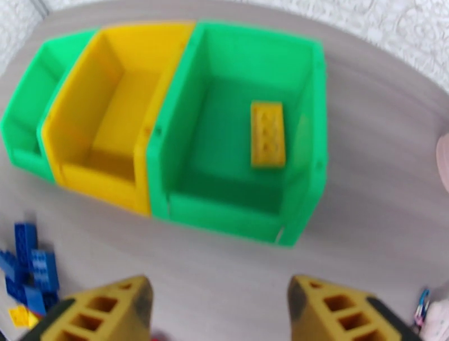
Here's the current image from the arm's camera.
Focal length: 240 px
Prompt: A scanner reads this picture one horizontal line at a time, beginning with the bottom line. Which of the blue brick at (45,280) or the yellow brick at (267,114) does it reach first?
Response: the blue brick

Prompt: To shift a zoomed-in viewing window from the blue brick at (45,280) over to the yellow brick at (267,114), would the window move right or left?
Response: right

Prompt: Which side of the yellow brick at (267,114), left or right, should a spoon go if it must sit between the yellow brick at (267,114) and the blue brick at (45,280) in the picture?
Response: left

